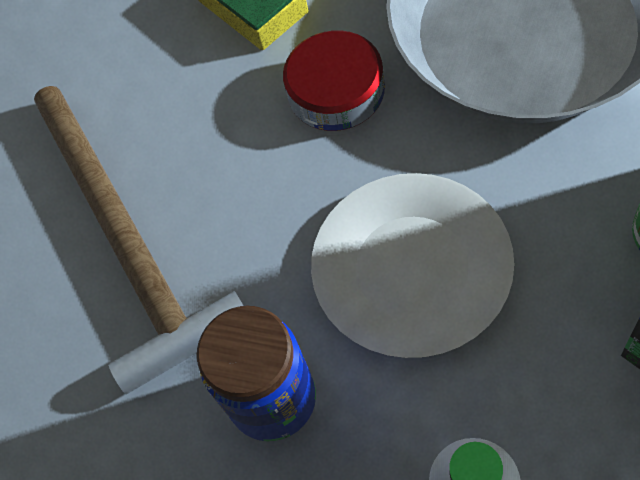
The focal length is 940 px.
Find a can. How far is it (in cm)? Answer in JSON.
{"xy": [334, 80], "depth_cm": 78.3}
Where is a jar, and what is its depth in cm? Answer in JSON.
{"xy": [256, 373], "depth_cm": 59.8}
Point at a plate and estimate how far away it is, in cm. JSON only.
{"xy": [412, 265], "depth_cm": 73.5}
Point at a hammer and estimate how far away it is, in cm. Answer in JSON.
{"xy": [129, 255], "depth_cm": 74.6}
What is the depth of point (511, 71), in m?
0.802
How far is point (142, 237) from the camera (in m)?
0.781
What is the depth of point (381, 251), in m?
0.744
